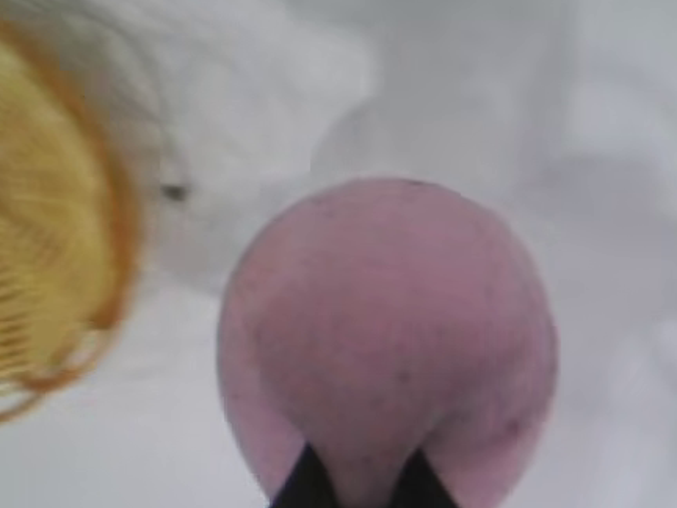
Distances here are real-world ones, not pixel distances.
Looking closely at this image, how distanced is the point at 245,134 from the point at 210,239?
0.105ft

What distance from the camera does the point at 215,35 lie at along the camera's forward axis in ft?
0.67

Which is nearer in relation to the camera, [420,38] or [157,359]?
[420,38]

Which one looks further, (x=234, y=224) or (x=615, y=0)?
(x=234, y=224)

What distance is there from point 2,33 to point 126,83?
1.59 inches

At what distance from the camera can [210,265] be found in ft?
0.75

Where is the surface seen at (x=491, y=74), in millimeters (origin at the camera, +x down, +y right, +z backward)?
(-44, 37, -198)

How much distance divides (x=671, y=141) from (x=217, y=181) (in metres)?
0.12

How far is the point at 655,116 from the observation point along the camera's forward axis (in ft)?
0.64

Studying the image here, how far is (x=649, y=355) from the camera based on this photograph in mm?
218

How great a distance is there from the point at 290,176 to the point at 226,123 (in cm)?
2.2

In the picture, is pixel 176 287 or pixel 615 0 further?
pixel 176 287

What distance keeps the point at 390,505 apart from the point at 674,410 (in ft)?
0.51

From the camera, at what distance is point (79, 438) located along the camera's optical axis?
25.6 cm

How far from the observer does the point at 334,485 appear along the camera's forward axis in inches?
3.94

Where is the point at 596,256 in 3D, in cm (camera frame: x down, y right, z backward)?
(0.1, 6.8, -21.1)

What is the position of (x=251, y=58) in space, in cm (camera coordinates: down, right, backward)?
(-4.9, -2.2, -20.6)

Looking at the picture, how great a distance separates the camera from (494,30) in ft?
0.64

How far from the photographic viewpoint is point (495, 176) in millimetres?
207

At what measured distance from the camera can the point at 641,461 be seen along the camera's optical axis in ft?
0.75

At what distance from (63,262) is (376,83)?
94 millimetres
